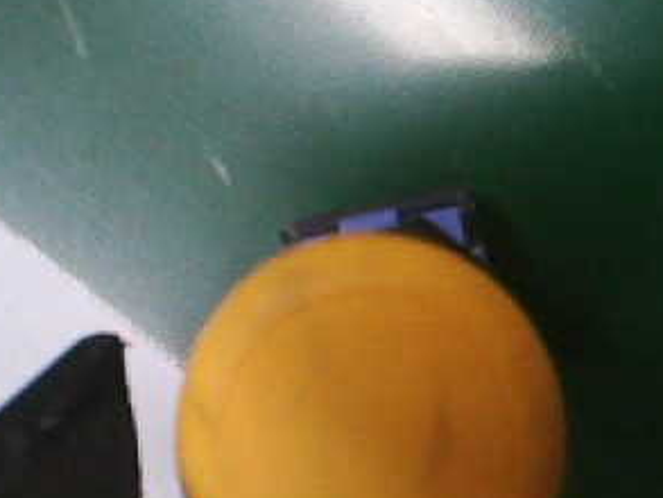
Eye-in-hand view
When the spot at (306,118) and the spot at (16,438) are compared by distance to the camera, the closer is the spot at (16,438).
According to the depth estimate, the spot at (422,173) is 179 mm from the camera.
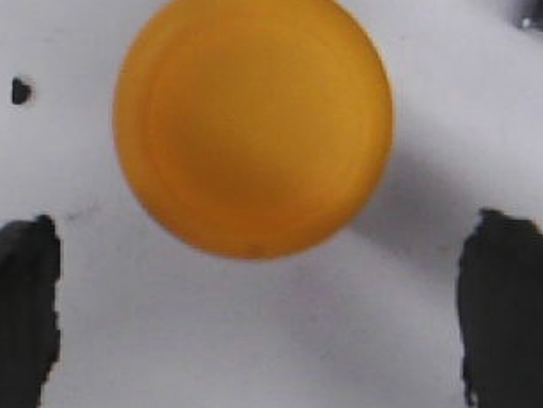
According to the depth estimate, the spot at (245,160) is 117 mm from the camera.
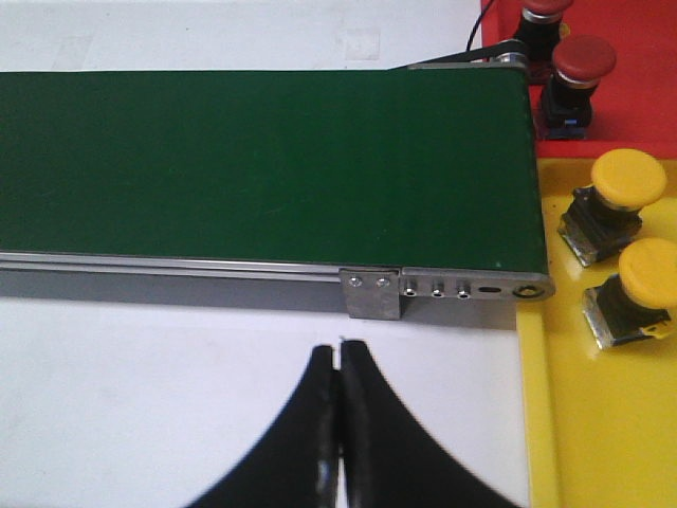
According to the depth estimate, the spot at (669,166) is 342 mm from the camera.
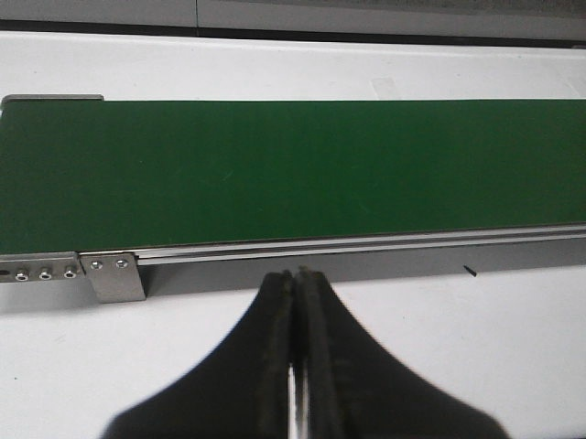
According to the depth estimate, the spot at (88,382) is 308 mm from the camera.
